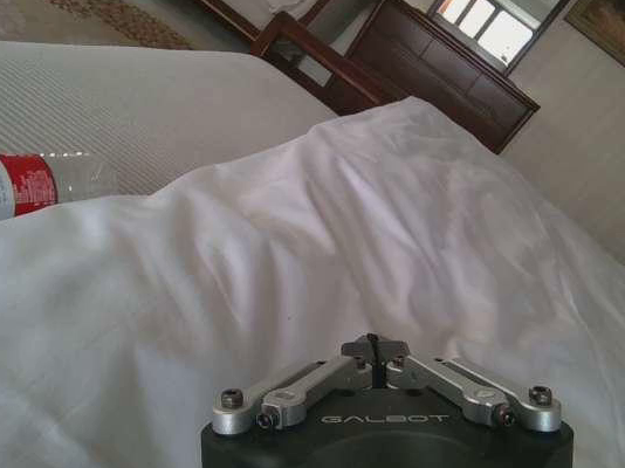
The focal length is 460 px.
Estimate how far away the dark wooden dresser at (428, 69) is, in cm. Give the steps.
Actual size ≈ 112.0 cm
Edge pixels: (367, 23), (514, 133)
Size in the image = sqrt((514 - 367)^2 + (133 - 23)^2) = 184 px
Distance = focal length * actual size / size in the image = 460 * 112.0 / 184 = 280.0 cm
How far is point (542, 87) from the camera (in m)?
3.121
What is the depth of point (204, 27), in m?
2.989
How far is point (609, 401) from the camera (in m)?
0.426
